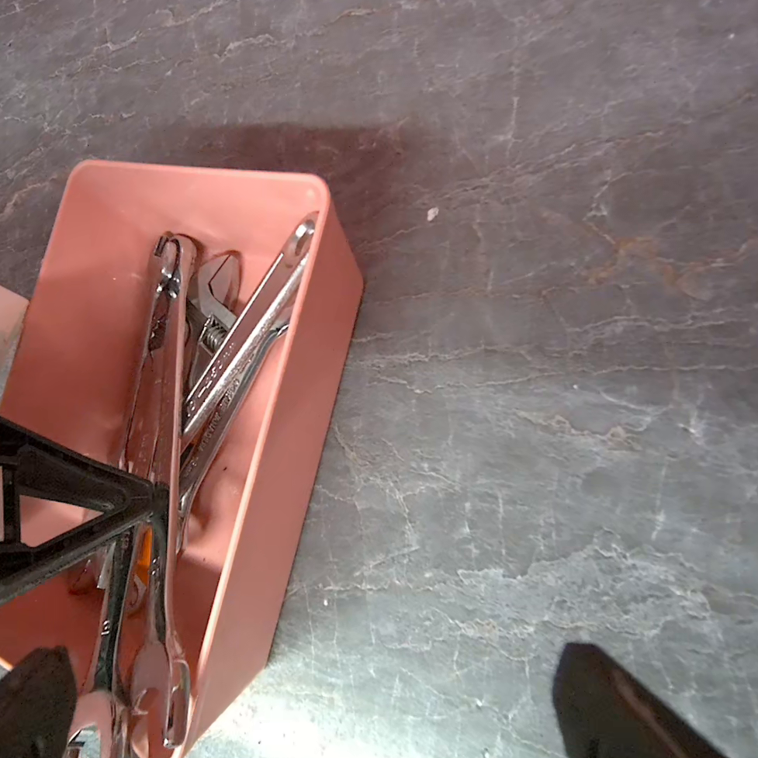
Question: How far must the fingertips go to be at the salmon-pink storage box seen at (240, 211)?
Answer: 22.6 cm

